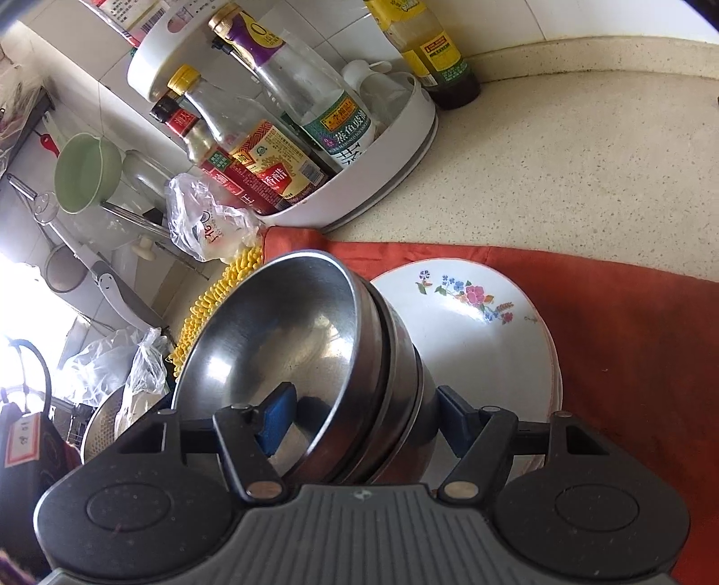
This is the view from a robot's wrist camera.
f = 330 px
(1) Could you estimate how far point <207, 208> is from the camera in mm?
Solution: 375mm.
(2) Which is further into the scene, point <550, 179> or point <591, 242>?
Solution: Point <550, 179>.
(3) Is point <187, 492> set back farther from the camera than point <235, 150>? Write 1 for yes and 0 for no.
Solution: 0
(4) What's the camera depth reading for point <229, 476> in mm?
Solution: 61mm.
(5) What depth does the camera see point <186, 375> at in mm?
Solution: 152mm.
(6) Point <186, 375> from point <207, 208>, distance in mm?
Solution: 294mm.
